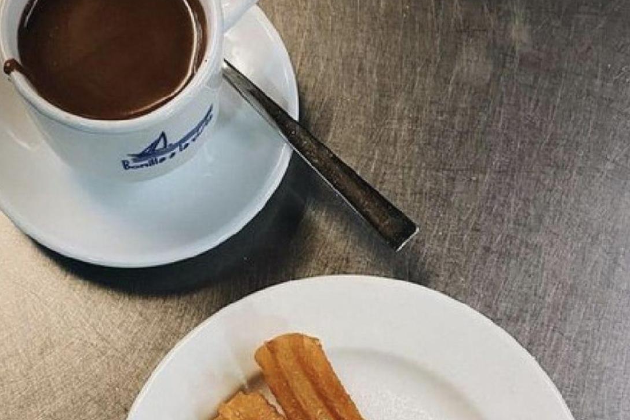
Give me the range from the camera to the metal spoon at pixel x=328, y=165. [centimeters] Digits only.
70.6
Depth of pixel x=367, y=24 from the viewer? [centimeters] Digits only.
77.5
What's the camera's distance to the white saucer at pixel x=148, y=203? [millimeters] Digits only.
694
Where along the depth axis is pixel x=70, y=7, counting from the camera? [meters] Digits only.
0.645
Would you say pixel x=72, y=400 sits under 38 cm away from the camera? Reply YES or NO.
NO
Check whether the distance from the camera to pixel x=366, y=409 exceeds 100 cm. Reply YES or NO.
NO
